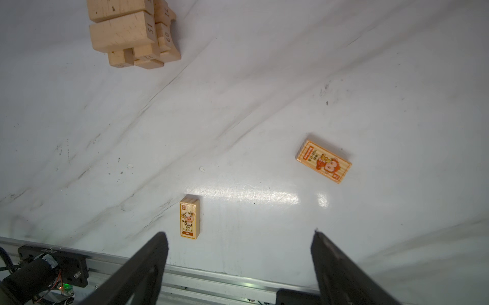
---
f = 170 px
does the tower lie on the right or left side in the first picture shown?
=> Left
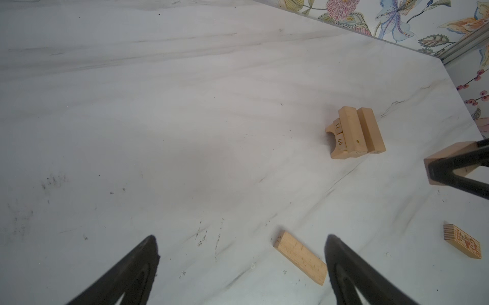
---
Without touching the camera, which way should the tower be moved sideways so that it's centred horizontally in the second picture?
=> Left
